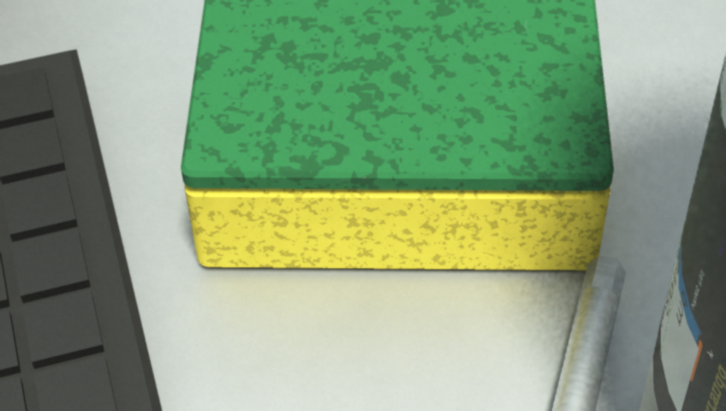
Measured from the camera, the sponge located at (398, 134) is 33.4 cm away.
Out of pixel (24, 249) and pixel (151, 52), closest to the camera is pixel (24, 249).
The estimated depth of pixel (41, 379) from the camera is 31.7 cm.
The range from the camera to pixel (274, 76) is 34.7 cm.
